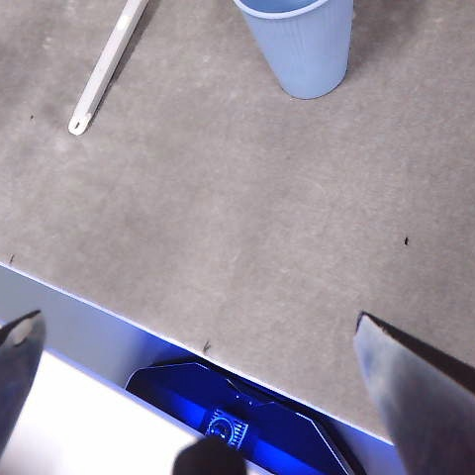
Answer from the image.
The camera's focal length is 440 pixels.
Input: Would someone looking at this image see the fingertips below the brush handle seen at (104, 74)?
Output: yes
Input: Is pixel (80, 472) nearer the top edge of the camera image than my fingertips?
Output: no
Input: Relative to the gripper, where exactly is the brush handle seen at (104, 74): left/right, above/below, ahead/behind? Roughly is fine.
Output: 10 centimetres to the left; 6 centimetres up; 35 centimetres forward
